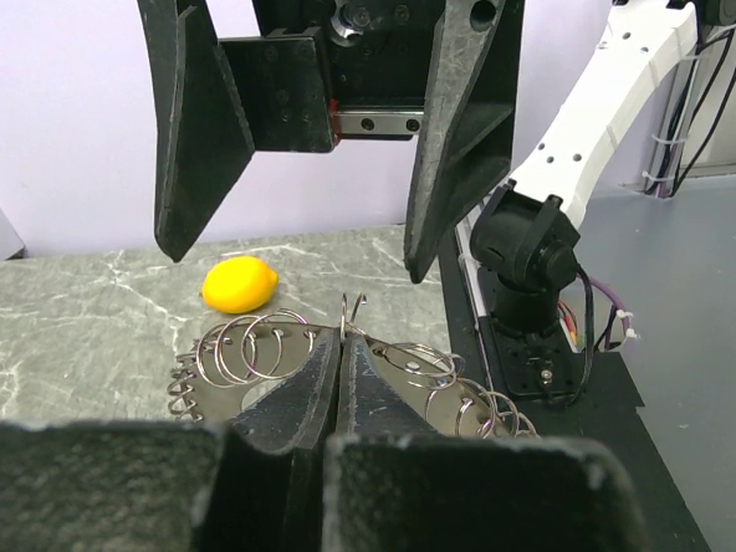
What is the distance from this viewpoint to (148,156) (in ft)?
2.358

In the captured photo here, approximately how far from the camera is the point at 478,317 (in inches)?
20.91

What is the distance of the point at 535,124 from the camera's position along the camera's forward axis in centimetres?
68.8

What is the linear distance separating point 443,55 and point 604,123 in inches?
12.45

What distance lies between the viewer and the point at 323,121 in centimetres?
20.8

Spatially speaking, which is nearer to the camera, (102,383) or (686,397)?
(686,397)

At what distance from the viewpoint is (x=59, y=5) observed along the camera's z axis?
23.84 inches

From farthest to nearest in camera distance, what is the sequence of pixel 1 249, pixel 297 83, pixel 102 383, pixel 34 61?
pixel 1 249 > pixel 34 61 > pixel 102 383 > pixel 297 83

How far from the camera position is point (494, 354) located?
481 mm

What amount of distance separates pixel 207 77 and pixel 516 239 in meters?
0.300

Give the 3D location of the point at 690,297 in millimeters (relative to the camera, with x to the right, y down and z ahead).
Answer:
(347, 23, 520)

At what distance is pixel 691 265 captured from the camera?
0.562 meters

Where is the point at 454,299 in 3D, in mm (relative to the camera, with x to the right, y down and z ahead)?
(101, 27, 574)

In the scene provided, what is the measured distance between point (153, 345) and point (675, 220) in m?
0.680

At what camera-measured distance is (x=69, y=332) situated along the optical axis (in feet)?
1.984

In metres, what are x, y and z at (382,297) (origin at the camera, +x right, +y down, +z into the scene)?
(0.017, 0.026, 0.588)

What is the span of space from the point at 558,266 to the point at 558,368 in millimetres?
102

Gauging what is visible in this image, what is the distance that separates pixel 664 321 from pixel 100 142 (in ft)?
2.518

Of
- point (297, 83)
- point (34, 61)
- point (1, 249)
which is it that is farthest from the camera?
point (1, 249)

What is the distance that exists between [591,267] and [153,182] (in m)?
0.631

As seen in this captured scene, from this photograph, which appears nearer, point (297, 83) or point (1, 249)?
point (297, 83)

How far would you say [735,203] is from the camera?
2.151ft
